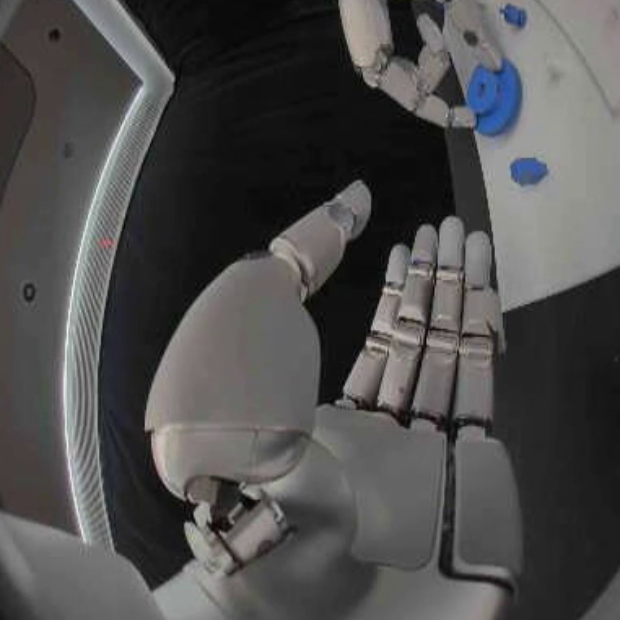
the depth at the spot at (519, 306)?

139 millimetres

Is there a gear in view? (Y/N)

Y

